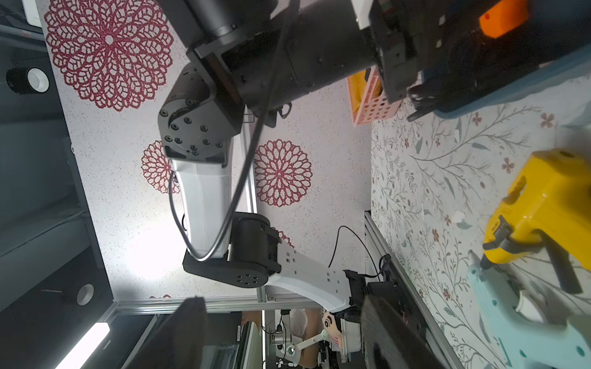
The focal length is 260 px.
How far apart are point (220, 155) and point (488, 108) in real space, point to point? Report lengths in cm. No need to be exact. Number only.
28
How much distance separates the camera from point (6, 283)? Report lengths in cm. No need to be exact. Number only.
187
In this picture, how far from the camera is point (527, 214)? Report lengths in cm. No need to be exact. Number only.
21
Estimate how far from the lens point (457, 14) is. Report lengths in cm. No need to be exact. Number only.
17
